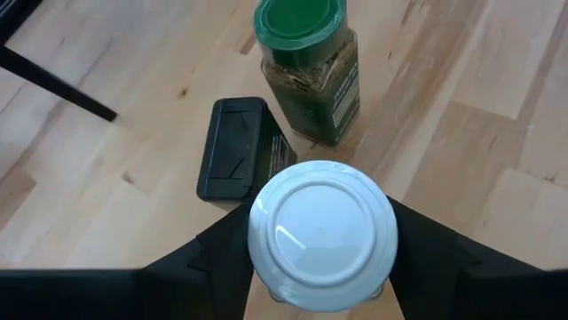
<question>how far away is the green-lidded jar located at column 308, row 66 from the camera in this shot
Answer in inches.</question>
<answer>about 5.4 in</answer>
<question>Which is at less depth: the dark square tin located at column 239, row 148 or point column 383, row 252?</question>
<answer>point column 383, row 252</answer>
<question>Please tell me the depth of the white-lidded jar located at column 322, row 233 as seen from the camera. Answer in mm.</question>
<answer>about 82 mm</answer>
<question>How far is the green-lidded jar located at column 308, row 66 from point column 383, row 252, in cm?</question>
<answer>about 9.2 cm</answer>
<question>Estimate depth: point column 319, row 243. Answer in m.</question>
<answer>about 0.081 m</answer>
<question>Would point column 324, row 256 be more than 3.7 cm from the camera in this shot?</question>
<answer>yes</answer>
